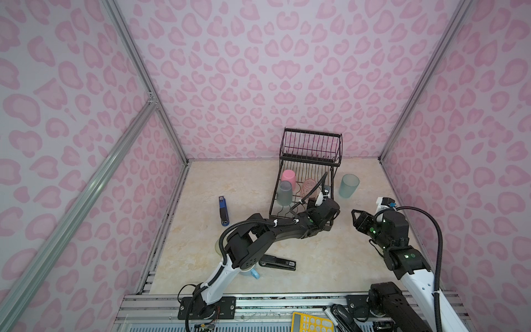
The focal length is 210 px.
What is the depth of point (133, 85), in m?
0.830
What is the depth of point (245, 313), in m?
0.738
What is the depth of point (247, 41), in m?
0.809
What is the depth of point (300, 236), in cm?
67.6
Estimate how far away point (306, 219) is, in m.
0.702
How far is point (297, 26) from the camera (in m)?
0.774
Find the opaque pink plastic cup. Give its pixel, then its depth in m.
(289, 175), 0.990 m
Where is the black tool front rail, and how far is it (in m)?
(344, 319), 0.678 m
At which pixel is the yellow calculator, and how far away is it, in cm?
(298, 319), 71.1 cm
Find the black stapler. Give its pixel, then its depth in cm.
(265, 260), 80.6 cm
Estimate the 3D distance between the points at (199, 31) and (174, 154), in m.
0.636
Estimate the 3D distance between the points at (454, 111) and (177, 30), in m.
1.087
